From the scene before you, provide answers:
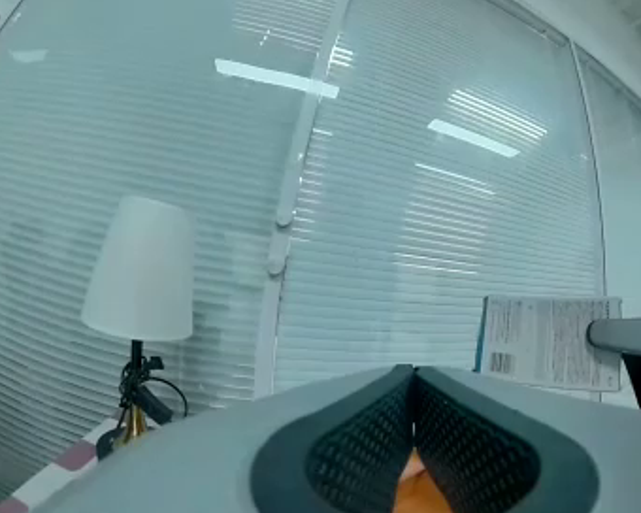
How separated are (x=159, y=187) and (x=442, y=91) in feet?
2.455

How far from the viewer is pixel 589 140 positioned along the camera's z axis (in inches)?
29.24

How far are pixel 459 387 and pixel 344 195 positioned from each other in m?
0.559

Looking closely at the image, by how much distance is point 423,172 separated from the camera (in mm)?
641

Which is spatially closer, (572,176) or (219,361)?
(219,361)

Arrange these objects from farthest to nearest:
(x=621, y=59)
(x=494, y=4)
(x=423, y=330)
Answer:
(x=621, y=59) > (x=494, y=4) > (x=423, y=330)

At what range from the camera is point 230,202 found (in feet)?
1.942

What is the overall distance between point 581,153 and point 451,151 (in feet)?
2.113

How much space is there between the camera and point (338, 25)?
64.7 cm

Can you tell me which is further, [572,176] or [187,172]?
[572,176]

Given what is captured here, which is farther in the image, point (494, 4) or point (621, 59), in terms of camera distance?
point (621, 59)

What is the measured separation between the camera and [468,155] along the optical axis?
0.661 meters

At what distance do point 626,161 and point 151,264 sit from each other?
1.712 metres

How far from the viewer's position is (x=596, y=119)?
76.0 cm

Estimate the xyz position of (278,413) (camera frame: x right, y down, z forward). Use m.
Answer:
(-0.014, 0.046, 0.082)

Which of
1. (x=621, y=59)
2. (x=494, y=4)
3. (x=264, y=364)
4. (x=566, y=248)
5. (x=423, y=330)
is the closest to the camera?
(x=264, y=364)

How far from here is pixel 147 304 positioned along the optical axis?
355 mm

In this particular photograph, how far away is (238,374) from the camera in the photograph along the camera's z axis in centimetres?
57.0

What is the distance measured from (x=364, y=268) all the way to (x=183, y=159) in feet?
1.467

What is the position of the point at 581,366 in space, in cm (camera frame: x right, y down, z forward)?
(21.5, 10.5, 17.1)

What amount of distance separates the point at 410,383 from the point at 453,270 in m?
0.597

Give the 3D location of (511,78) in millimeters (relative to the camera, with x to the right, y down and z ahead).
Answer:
(629, -629, 717)

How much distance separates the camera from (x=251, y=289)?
1.914 ft
